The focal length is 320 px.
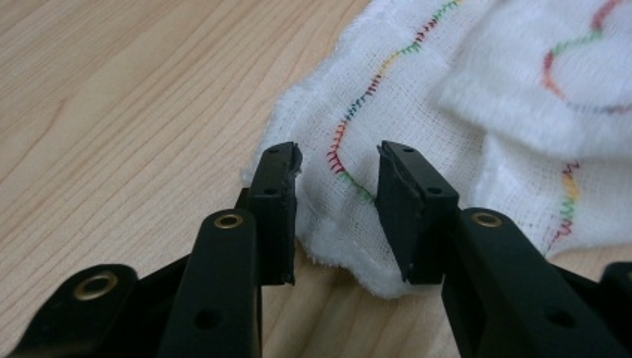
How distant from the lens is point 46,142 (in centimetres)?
12.6

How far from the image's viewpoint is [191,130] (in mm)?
125

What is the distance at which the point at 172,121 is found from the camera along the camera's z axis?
0.127 metres

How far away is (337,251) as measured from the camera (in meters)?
0.094

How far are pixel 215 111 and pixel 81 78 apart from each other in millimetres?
63

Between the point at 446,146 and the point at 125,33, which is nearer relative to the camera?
the point at 446,146

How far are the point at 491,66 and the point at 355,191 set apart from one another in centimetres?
7.2

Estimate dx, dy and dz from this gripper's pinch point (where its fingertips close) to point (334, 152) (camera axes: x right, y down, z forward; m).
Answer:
(-0.004, -0.010, -0.008)

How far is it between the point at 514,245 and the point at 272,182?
5.3 centimetres

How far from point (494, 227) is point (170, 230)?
98mm

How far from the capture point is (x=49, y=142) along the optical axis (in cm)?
12.5

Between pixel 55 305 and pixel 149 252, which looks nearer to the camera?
pixel 55 305

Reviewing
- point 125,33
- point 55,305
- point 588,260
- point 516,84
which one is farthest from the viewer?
point 125,33

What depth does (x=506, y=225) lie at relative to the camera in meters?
0.068

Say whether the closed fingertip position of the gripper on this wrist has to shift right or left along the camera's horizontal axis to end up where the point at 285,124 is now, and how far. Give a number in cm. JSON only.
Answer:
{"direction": "left", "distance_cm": 2.0}

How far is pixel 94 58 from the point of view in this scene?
140 mm

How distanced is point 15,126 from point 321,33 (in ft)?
0.428

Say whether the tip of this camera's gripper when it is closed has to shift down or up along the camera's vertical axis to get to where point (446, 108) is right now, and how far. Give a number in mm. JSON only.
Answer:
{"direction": "up", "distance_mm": 26}

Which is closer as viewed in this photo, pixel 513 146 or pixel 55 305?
pixel 55 305

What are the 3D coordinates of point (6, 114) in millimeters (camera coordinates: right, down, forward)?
(-126, -27, 131)

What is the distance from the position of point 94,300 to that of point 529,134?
4.86 inches

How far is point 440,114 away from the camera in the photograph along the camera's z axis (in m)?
0.109

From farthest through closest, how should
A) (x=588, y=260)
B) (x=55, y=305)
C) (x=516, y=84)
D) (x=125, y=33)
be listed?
(x=125, y=33)
(x=516, y=84)
(x=588, y=260)
(x=55, y=305)

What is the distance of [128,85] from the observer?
0.441 feet

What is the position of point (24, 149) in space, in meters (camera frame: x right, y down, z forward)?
(-0.113, -0.011, 0.125)

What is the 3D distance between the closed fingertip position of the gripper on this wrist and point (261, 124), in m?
0.041

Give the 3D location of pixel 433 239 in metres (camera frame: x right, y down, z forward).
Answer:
(0.027, 0.014, 0.073)
